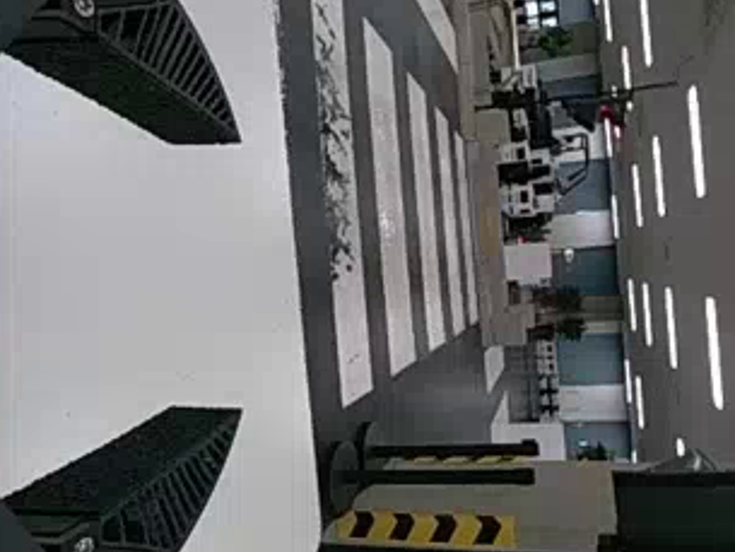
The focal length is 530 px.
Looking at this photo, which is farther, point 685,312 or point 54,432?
point 685,312

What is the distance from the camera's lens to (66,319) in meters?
0.382

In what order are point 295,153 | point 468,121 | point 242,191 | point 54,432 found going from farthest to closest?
1. point 468,121
2. point 295,153
3. point 242,191
4. point 54,432

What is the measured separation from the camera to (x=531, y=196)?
29.328 feet

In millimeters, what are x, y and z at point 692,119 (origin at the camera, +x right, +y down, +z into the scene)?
(3717, -1799, 5578)

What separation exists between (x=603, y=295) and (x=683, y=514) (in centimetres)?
1345.1

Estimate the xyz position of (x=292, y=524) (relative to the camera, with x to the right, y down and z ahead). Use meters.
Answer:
(-0.085, 0.289, 0.622)

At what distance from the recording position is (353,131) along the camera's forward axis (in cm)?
296.5

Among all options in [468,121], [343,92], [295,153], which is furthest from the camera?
[468,121]

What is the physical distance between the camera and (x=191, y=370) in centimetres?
49.2

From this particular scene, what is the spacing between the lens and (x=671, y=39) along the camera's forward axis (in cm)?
630.4

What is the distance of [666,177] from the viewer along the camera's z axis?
7.226 m

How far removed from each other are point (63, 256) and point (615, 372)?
50.411ft

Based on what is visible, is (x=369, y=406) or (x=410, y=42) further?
(x=410, y=42)

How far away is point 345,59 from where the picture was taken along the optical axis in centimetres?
294.6

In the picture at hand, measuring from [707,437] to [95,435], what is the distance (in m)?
7.367

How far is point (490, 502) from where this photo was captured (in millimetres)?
2397

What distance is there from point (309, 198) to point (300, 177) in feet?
0.375

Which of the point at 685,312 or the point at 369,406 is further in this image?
the point at 685,312

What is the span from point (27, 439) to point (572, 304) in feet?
48.374

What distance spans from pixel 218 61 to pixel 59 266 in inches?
11.14

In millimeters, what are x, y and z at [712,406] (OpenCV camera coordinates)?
(4031, 1531, 5706)

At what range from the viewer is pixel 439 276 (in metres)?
4.615
